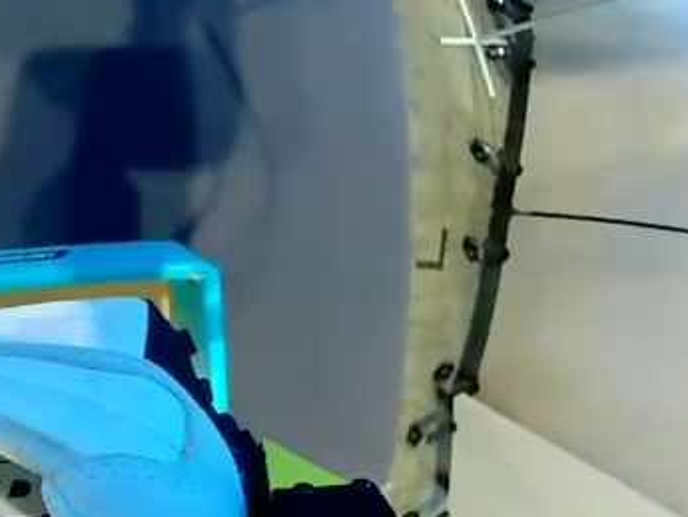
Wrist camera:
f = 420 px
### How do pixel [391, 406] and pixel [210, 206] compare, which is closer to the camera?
pixel [210, 206]

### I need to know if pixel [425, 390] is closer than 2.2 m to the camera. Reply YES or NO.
YES

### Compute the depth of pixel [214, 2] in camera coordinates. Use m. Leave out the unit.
0.311

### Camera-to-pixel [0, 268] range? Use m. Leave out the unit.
0.159

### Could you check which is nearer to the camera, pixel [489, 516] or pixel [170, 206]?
pixel [170, 206]

